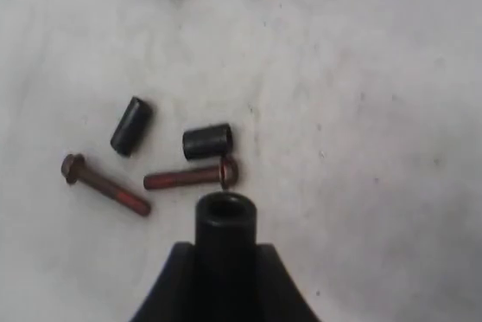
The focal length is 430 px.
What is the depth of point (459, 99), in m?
0.236
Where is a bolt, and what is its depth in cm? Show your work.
Position in the image: (75, 170)
Opposite edges: (63, 161), (136, 213)
Size in the image = sqrt((136 - 63)**2 + (213 - 161)**2) = 90 px
Real size ~ 6.7 cm
Distance from the camera = focal length * real size / size in the image = 430 * 6.7 / 90 = 32.0 cm
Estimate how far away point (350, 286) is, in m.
0.253
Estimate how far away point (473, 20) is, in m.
0.232
